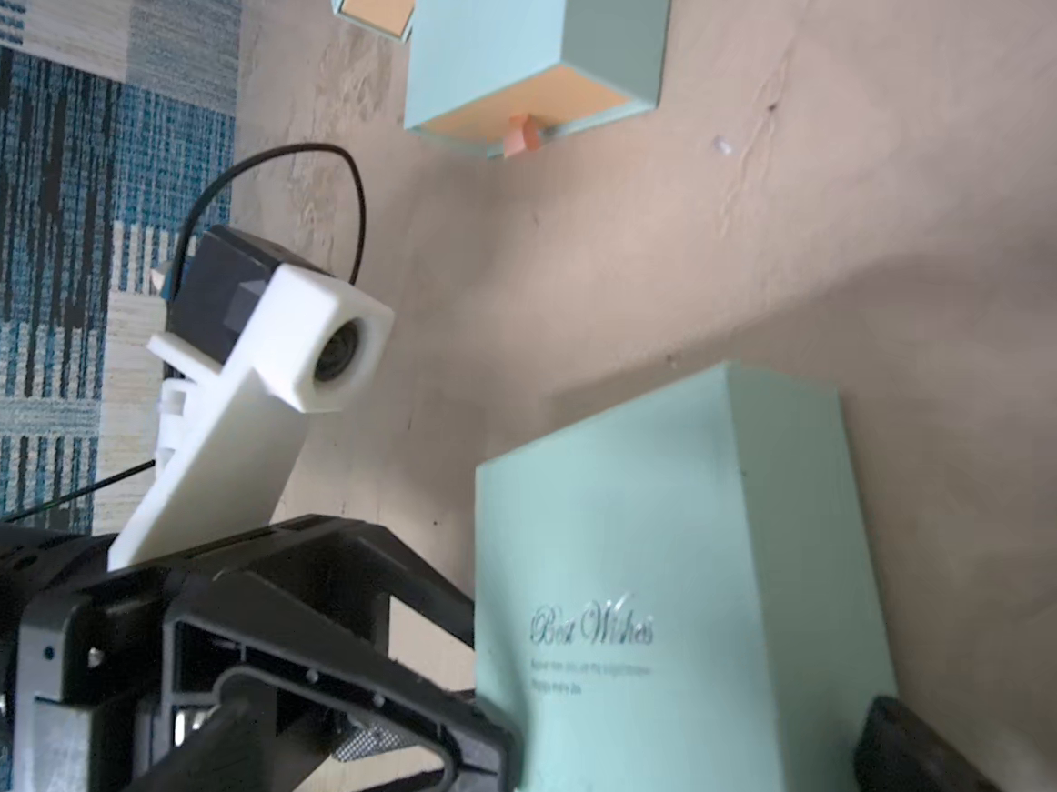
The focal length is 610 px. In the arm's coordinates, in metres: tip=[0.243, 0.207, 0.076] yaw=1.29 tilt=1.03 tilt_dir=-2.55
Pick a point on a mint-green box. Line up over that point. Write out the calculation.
Mint-green box: at (685, 669)
Going straight down, the gripper lands at: (659, 702)
Error right in the image ≈ 0.005 m
Error up in the image ≈ 0.007 m
Image right, in the arm's axes = (cos(yaw), sin(yaw)) = (cos(1.29), sin(1.29)) = (0.277, 0.961)
Image up, in the arm's axes = (-sin(yaw), cos(yaw)) = (-0.961, 0.277)
Move = error right × image right + error up × image up = 0.005 × (0.277, 0.961) + 0.007 × (-0.961, 0.277) = (-0.005, 0.007) m
Target = tip + move = (0.243, 0.207) + (-0.005, 0.007) = (0.238, 0.214) m
Length of the move = √((-0.005)² + 0.007²) = 0.009 m
Already lined up (within 0.02 m)? 0.009 < 0.02, so yes
